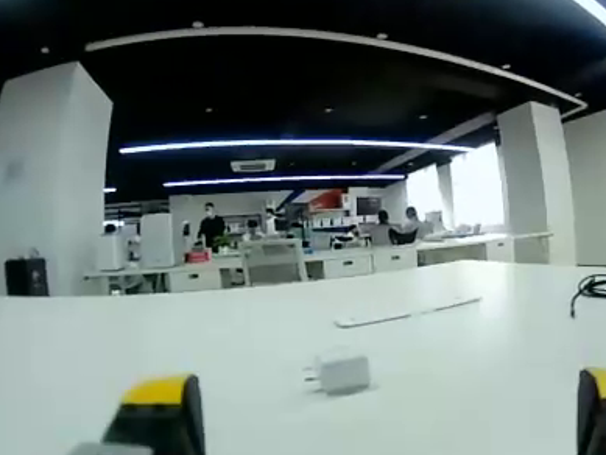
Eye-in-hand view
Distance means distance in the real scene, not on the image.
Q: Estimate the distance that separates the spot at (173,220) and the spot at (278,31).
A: It comes to 1.80 m.
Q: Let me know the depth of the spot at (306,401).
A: About 0.28 m.
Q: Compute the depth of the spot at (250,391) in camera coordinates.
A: Looks like 0.31 m.
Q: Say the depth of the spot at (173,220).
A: The camera is 2.47 m from the spot at (173,220).
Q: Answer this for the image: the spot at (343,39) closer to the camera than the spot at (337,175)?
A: yes
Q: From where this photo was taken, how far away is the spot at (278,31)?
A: 2.54 m or so.
